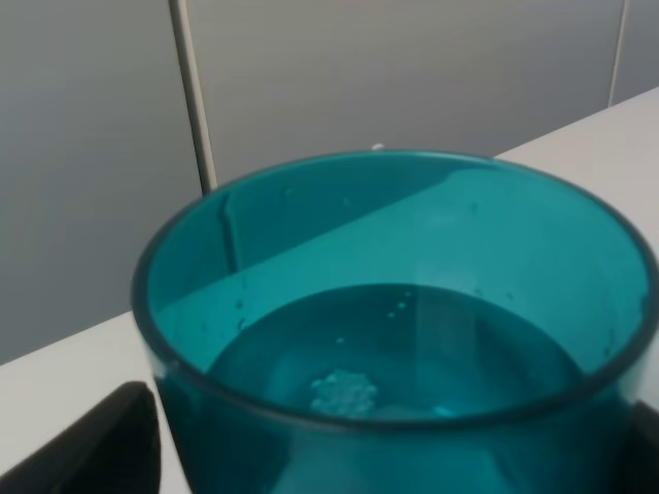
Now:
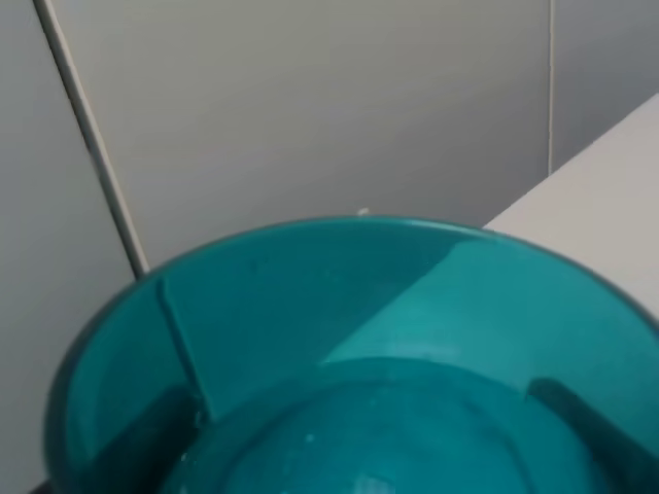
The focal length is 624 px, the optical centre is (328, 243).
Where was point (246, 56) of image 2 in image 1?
out of view
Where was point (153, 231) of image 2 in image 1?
[218, 95]
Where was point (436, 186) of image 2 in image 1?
[492, 117]
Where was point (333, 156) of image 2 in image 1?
[398, 61]
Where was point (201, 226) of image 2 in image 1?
[262, 102]
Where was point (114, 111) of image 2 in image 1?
out of view
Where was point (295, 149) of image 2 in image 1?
[363, 44]
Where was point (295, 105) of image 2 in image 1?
out of view
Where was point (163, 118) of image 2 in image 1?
out of view
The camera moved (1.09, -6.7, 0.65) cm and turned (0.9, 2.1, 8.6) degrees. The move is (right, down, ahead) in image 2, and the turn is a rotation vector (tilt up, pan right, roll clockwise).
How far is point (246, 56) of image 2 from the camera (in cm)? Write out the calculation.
Same point in image 1: out of view, so can't triangulate
Depth by eye ≈ 38.5 cm
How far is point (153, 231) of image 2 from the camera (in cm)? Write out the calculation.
Same point in image 1: (218, 95)
Lens distortion: small
With the camera's turn undone = (218, 95) rotated by (-0.9, -2.1, -8.6) degrees = (174, 124)
Disparity in y = 124 - 231 = -107 px
Pixels from centre = 124 - 243 = -119 px
Depth = (focal length × move down - pixels from centre × move ahead) / disparity = (624 × (-6.7) - (-119) × 0.65) / (-107) = (-4180.8 - (-77.35)) / (-107) = -4103.45 / (-107) = 38.4 cm
